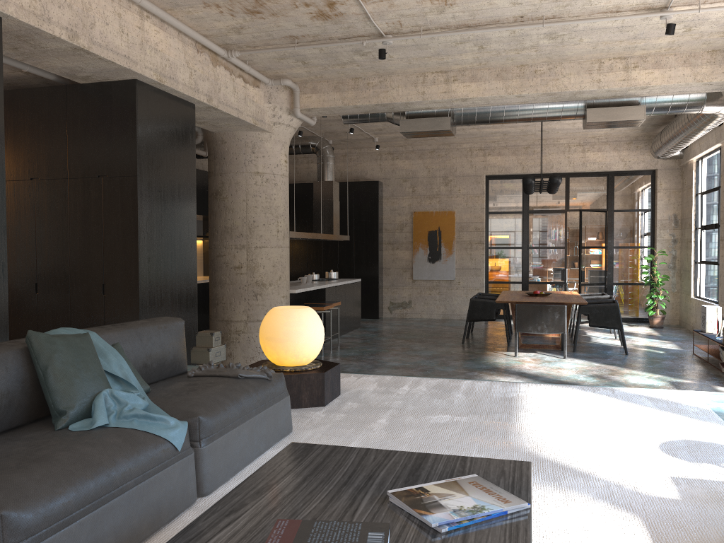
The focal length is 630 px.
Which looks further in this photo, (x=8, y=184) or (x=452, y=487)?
(x=8, y=184)

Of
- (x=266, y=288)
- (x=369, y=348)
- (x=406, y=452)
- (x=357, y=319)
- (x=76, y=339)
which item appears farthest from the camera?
(x=357, y=319)

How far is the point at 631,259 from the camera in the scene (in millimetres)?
12936

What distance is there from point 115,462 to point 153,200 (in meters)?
3.99

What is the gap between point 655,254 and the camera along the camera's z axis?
1265 centimetres

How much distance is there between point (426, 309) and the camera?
545 inches

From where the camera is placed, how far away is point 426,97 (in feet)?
24.9

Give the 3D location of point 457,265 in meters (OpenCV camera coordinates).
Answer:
(2.07, -0.13, 13.64)

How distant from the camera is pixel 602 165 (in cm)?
1279

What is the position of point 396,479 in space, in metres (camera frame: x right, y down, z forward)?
(0.11, 0.67, 2.03)

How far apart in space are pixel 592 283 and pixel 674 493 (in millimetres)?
10724

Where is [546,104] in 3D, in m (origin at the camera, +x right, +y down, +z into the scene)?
(2.33, -2.12, 7.94)

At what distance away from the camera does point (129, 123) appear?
5.53 metres

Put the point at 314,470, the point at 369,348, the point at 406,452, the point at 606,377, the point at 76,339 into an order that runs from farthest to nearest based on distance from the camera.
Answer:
the point at 369,348 > the point at 606,377 > the point at 76,339 > the point at 406,452 > the point at 314,470

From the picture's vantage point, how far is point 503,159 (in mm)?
13303

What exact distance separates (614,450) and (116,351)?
8.37 ft

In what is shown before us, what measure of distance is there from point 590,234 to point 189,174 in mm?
9091

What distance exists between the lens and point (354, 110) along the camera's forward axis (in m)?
8.13

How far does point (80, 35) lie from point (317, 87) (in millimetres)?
3698

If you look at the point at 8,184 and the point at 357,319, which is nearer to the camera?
the point at 8,184

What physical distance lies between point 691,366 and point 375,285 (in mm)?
6937

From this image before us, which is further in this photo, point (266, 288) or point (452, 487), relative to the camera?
point (266, 288)

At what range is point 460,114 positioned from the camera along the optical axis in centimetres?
826
